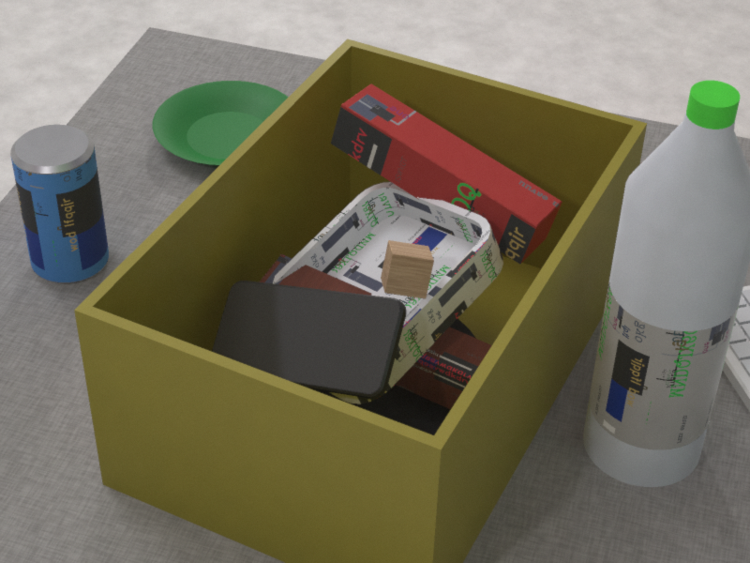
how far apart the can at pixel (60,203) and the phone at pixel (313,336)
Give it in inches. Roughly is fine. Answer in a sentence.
The distance of the can at pixel (60,203) from the phone at pixel (313,336) is about 11 inches.

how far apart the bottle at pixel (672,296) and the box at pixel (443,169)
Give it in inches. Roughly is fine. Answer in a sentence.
The distance of the bottle at pixel (672,296) from the box at pixel (443,169) is about 8 inches.

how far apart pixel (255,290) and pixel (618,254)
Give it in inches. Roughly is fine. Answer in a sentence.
The distance of pixel (255,290) from pixel (618,254) is about 10 inches.

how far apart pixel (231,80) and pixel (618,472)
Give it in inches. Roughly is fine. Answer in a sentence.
The distance of pixel (231,80) from pixel (618,472) is about 24 inches.

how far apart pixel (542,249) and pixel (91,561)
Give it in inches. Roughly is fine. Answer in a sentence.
The distance of pixel (542,249) from pixel (91,561) is about 18 inches.

